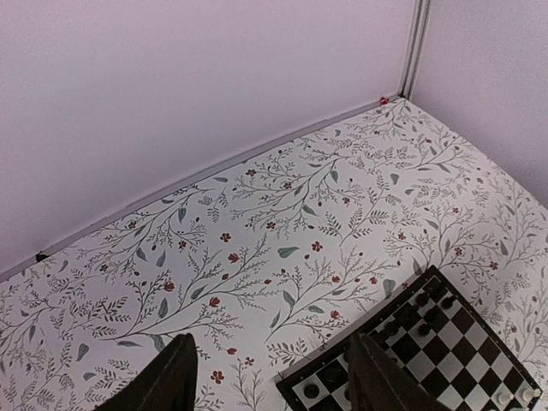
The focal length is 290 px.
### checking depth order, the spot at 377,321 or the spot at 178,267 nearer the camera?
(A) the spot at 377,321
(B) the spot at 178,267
(A)

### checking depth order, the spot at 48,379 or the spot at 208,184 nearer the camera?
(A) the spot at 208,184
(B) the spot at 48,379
(B)

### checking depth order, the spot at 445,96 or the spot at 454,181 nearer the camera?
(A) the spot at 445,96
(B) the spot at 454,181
(B)

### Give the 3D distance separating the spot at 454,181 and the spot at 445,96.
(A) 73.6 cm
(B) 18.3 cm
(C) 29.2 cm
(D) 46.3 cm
(C)

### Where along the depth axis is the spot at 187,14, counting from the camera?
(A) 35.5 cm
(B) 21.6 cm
(A)

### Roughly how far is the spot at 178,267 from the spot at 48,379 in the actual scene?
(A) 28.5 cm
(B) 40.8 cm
(A)

